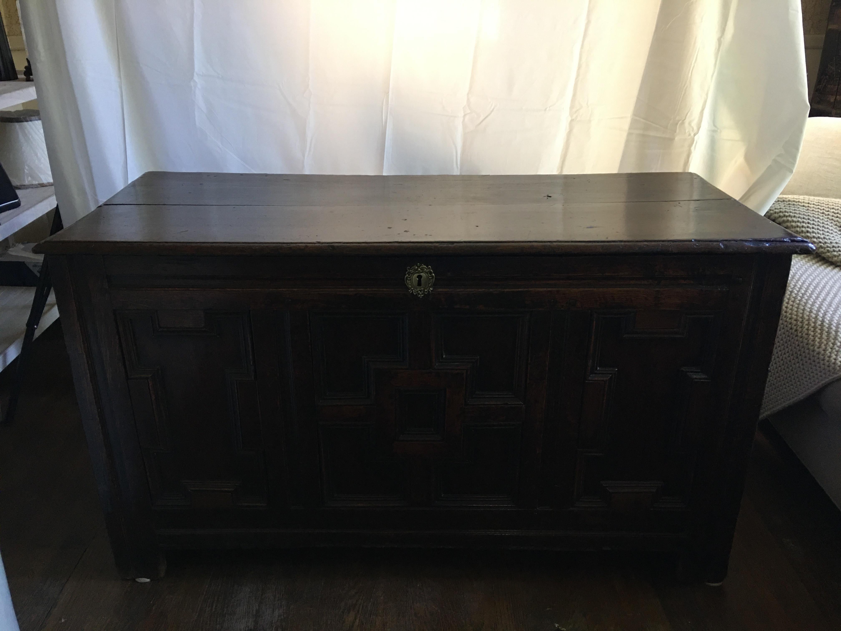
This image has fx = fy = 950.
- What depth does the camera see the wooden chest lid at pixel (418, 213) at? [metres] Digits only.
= 1.552
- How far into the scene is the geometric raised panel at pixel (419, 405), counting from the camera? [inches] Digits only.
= 61.0
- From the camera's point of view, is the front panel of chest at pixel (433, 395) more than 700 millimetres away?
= Yep.
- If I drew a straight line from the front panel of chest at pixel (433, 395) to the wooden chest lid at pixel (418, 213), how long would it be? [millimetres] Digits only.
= 296
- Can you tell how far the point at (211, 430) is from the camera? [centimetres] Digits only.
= 155.4
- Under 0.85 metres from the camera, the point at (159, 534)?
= Nope.
